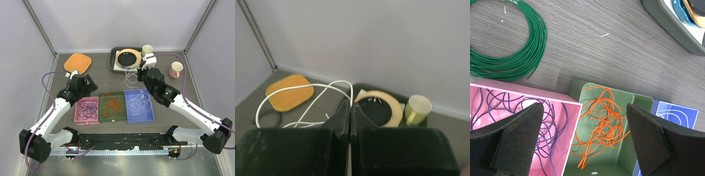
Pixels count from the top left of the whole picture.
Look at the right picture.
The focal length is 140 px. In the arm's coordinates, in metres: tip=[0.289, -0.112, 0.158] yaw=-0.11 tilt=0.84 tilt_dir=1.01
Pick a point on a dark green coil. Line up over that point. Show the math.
Dark green coil: at (536, 36)
Spot straight below the gripper: (552, 88)
Offset right in the image ~ -0.025 m
Offset up in the image ~ 0.091 m
Image right, in the arm's axes = (cos(yaw), sin(yaw)) = (cos(-0.11), sin(-0.11)) = (0.994, -0.110)
Image up, in the arm's axes = (-sin(yaw), cos(yaw)) = (0.110, 0.994)
Move = offset right * image right + offset up * image up = -0.025 * (0.994, -0.110) + 0.091 * (0.110, 0.994) = (-0.015, 0.093) m
New position = tip + move = (0.289, -0.112) + (-0.015, 0.093) = (0.274, -0.019) m
Distance to move = sqrt((-0.015)**2 + 0.093**2) = 0.094 m
Already lined up (within 0.02 m)? 0.094 >= 0.02, so no
